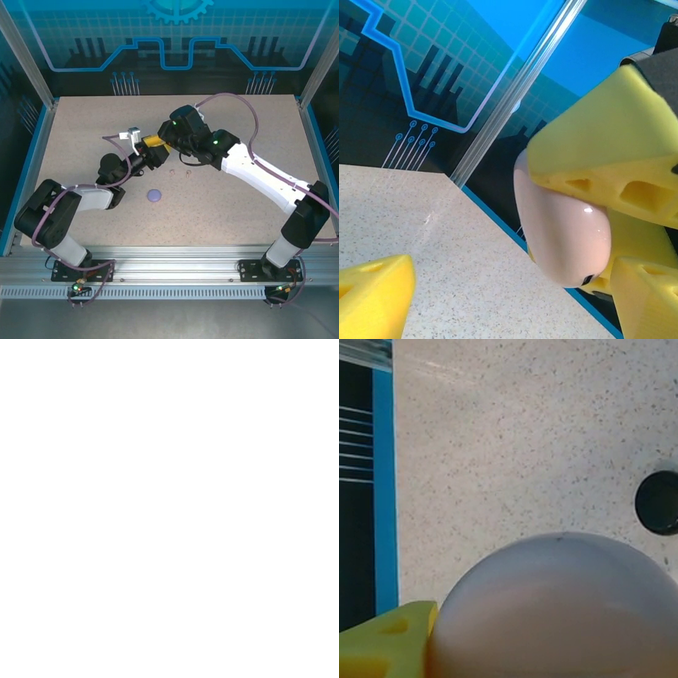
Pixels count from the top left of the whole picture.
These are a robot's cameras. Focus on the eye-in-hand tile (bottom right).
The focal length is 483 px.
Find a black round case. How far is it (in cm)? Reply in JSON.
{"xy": [666, 503], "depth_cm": 35.8}
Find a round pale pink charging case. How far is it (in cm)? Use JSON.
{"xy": [567, 640], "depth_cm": 7.2}
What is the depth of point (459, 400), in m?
0.584
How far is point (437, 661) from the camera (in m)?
0.075
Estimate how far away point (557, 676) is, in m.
0.071
